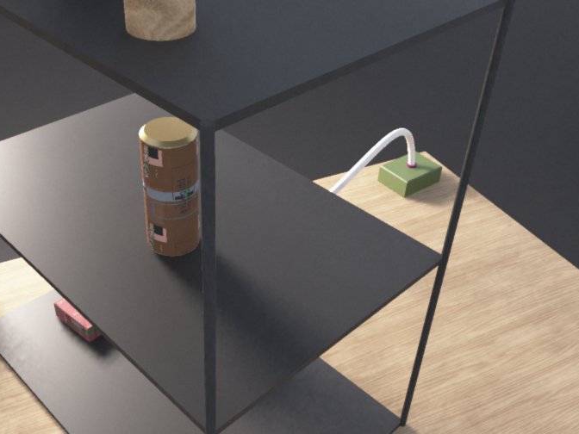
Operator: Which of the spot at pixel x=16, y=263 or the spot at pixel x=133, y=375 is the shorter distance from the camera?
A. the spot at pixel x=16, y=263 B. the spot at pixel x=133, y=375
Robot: B
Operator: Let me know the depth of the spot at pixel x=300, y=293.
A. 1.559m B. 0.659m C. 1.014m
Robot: B
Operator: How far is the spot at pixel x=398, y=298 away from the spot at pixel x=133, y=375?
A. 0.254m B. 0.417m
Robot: B
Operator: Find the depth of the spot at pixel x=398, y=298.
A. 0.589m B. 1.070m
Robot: B
